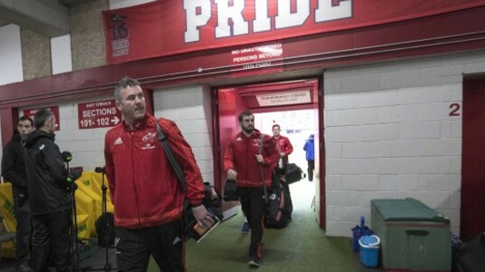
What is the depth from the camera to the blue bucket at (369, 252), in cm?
318.4
